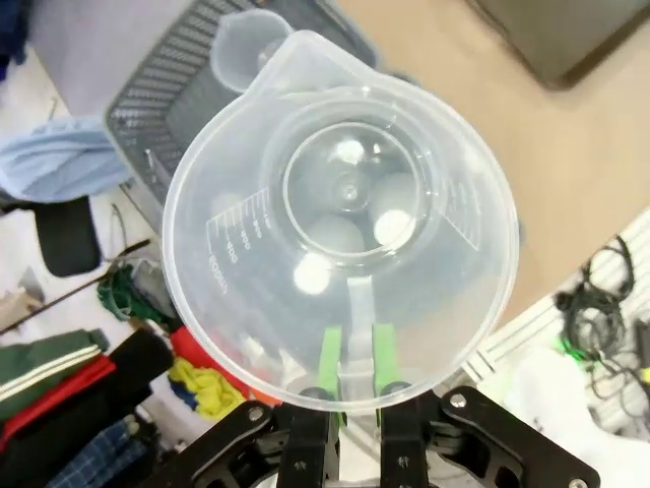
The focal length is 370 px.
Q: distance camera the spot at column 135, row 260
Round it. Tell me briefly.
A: About 5 ft from the camera.
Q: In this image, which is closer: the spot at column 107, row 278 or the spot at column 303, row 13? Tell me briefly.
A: the spot at column 303, row 13
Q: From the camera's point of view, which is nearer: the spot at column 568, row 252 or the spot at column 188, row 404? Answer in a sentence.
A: The spot at column 568, row 252 is closer.
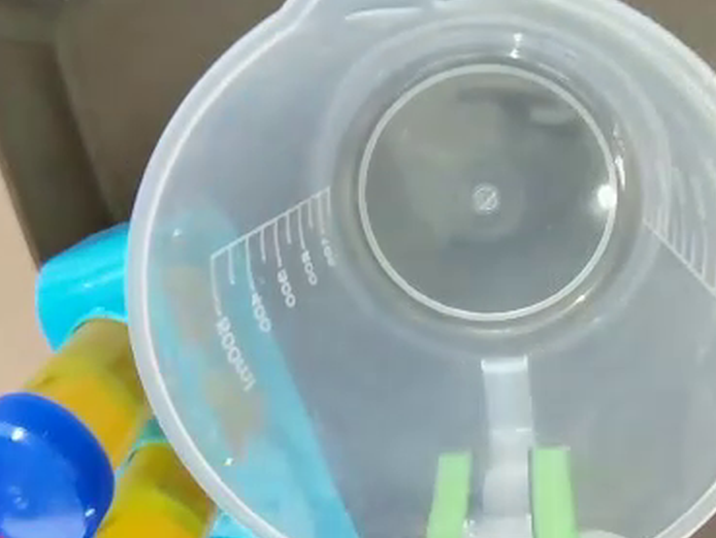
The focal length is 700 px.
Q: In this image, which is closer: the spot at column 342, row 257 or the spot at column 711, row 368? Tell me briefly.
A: the spot at column 711, row 368
